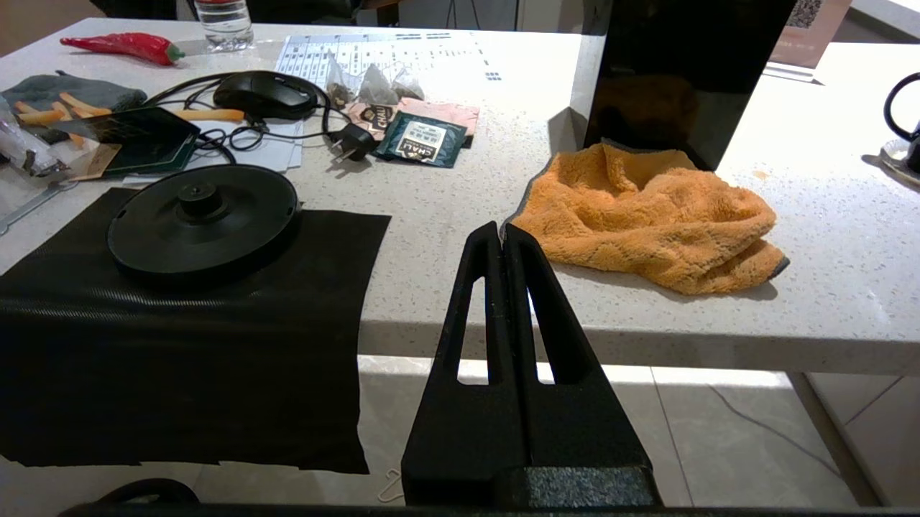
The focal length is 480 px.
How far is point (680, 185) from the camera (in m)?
0.378
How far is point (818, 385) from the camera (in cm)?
118.4
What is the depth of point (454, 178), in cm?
43.7
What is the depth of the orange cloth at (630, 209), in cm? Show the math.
True span ~ 18.2 cm
Edges: (531, 185), (771, 245)
Span in the image = sqrt((771 - 531)**2 + (245 - 185)**2) = 247 px
Depth = focal length * true span / span in the image = 480 * 18.2 / 247 = 35.4 cm
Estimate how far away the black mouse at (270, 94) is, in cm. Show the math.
True span ~ 10.5 cm
Edges: (216, 89), (316, 100)
Span in the image = sqrt((316 - 216)**2 + (100 - 89)**2) = 101 px
Depth = focal length * true span / span in the image = 480 * 10.5 / 101 = 49.9 cm
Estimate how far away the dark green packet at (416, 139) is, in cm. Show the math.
True span ~ 7.4 cm
Edges: (385, 133), (459, 149)
Span in the image = sqrt((459 - 385)**2 + (149 - 133)**2) = 76 px
Depth = focal length * true span / span in the image = 480 * 7.4 / 76 = 46.7 cm
